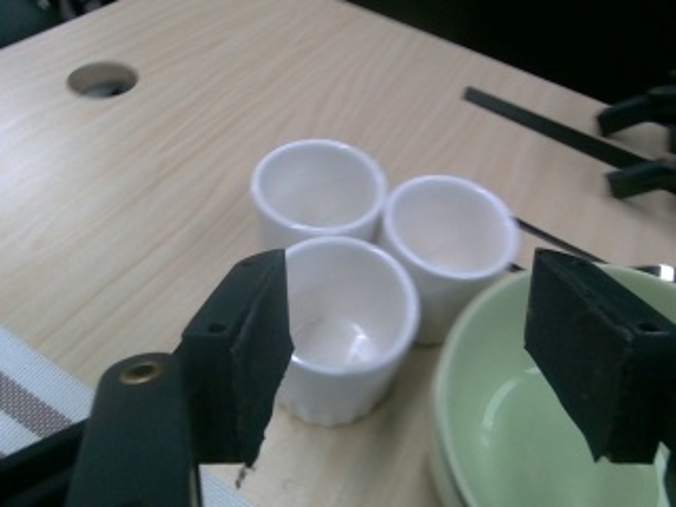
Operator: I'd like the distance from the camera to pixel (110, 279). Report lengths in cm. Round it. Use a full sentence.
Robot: From the viewpoint of this photo, pixel (110, 279) is 26 cm away.
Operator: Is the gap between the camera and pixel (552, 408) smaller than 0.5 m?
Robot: yes
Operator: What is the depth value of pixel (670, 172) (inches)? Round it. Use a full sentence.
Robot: The range from the camera to pixel (670, 172) is 12 in.
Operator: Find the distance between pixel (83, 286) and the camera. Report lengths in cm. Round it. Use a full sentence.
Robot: Seen from the camera, pixel (83, 286) lies at a depth of 25 cm.
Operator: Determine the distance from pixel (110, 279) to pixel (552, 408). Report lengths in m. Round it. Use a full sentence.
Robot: The straight-line distance between pixel (110, 279) and pixel (552, 408) is 0.23 m.
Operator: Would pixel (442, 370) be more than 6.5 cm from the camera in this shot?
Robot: yes
